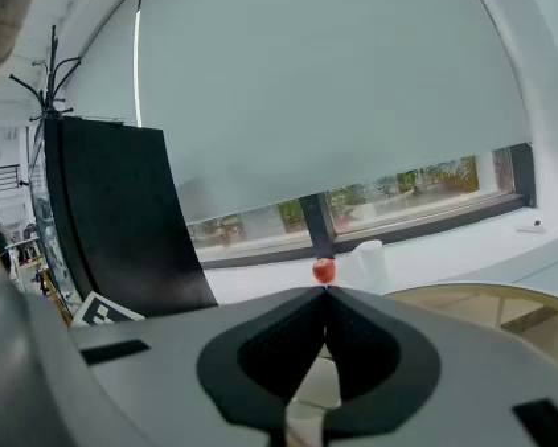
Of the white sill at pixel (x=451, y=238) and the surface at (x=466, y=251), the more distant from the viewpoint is the white sill at pixel (x=451, y=238).
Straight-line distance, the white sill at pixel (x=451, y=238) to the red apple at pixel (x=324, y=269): 47.8 cm.
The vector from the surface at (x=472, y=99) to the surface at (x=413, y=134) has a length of 25.2 cm.
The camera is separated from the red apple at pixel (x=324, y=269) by 65.1 cm.
